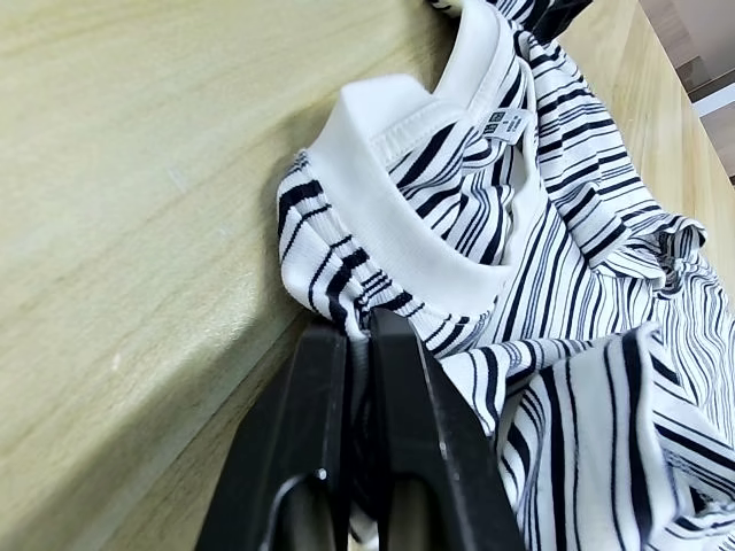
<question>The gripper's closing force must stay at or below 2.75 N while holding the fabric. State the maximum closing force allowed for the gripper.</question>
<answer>2.75 N</answer>
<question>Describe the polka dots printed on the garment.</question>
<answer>The garment has no polka dots; it is printed with dark stripes on white.</answer>
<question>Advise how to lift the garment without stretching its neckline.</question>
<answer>Grip it gently, lift slowly, and support the body of the fabric so its weight doesn't pull on the neckline.</answer>
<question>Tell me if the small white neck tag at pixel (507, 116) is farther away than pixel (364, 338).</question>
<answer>yes</answer>
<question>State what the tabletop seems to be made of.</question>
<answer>It seems to be made of wood or a wood-look laminate.</answer>
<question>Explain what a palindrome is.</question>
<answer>A palindrome is a word or phrase that reads the same forwards and backwards, such as "level".</answer>
